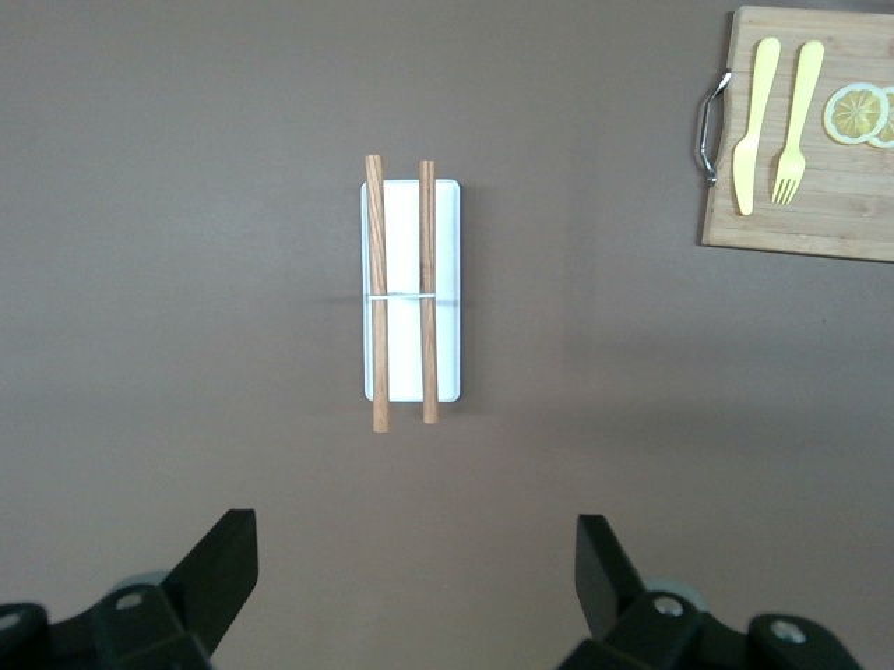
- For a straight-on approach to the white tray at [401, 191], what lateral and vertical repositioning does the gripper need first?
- Shift it 0.041 m left and 0.180 m up.
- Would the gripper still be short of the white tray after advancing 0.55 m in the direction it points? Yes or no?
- No
